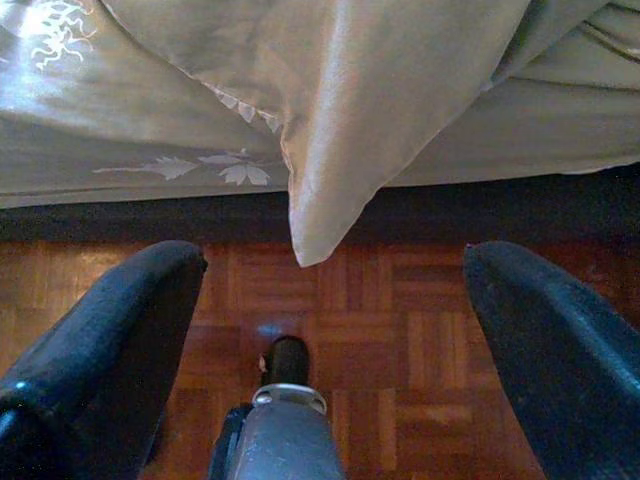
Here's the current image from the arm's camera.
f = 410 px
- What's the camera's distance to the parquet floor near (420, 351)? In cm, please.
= 69.3
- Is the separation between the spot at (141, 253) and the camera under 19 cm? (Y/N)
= Y
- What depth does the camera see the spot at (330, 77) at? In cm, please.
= 16.8
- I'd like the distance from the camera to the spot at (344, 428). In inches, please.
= 27.1
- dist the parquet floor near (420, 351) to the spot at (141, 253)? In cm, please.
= 67.6
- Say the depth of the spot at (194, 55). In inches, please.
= 9.2
